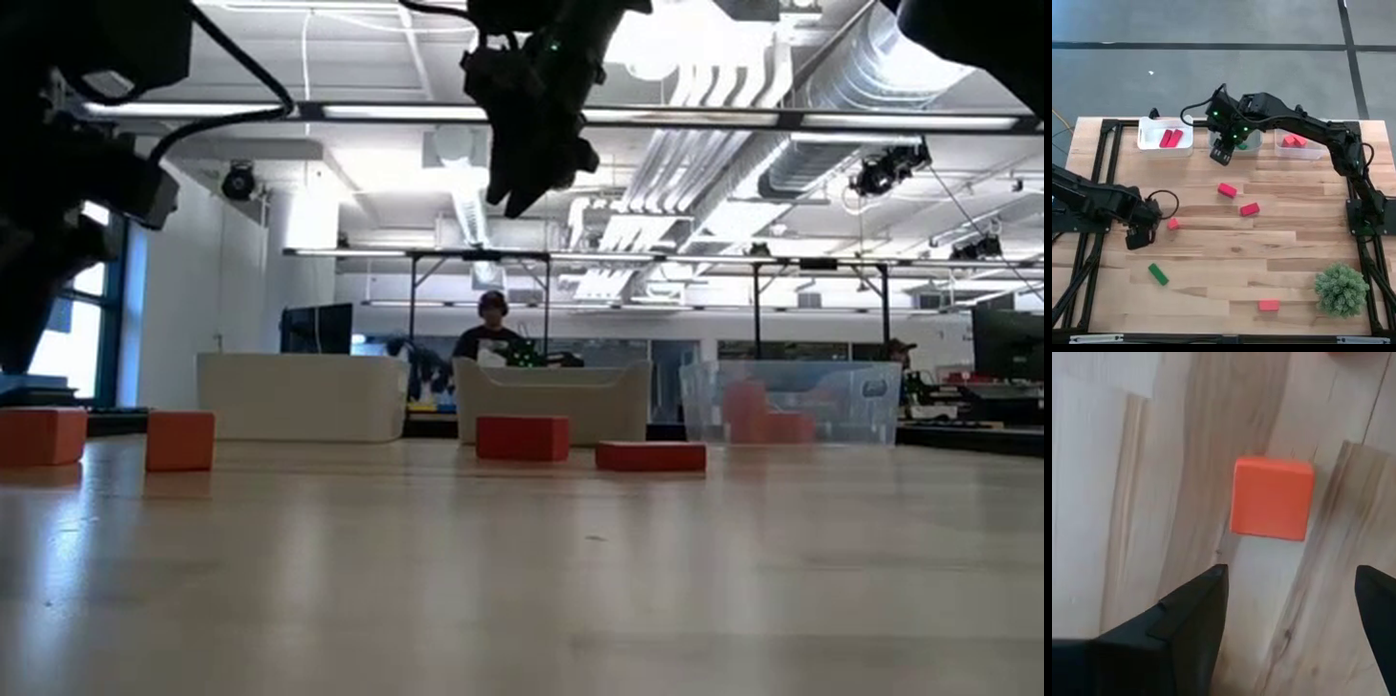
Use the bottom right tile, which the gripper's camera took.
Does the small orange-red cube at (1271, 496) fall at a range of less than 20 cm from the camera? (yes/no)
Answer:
yes
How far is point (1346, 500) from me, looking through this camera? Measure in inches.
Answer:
5.5 in
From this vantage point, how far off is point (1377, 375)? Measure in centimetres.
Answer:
12.2 cm
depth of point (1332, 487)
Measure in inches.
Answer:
5.5 in
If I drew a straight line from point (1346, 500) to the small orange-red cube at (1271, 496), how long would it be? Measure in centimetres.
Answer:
4.5 cm
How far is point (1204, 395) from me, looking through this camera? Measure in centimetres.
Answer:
13.9 cm
